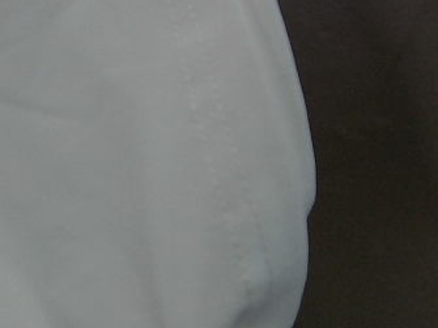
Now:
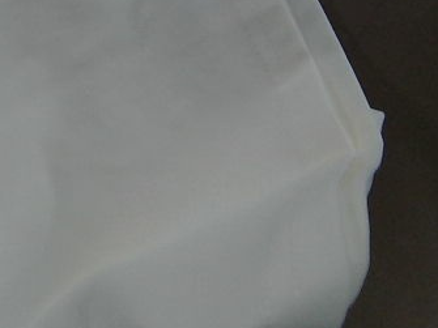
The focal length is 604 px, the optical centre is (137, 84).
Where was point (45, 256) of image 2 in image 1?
out of view
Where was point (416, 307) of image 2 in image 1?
out of view
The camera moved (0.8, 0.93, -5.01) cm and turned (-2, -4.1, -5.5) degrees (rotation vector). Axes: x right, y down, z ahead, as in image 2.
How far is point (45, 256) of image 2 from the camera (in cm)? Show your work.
Match in image 1: out of view, so can't triangulate
Depth by eye ≈ 27.9 cm
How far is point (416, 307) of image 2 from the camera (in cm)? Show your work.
Match in image 1: out of view, so can't triangulate
Depth by eye ≈ 24.4 cm
